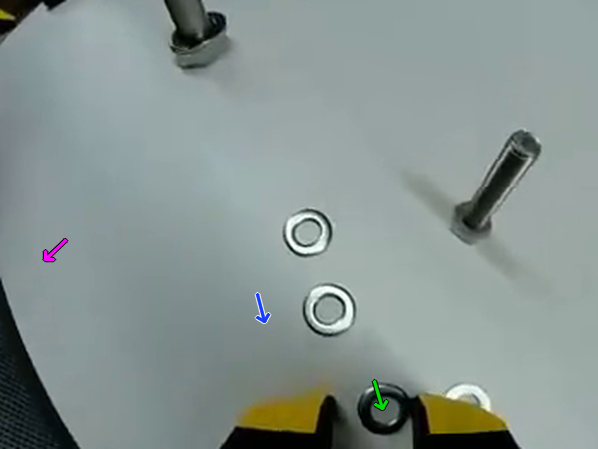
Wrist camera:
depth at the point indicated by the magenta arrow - 16.7 centimeters
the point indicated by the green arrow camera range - 11.7 centimeters
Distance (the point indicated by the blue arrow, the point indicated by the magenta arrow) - 13.6 centimeters
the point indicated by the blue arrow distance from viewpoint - 13.6 centimeters
